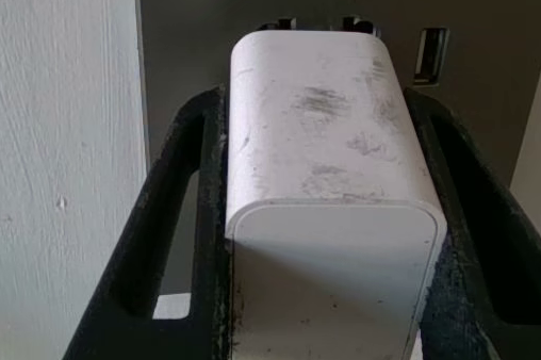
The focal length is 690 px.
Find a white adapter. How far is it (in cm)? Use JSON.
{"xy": [335, 227], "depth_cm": 9.2}
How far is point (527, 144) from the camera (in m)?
0.164
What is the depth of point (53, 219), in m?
0.162
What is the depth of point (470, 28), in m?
0.139
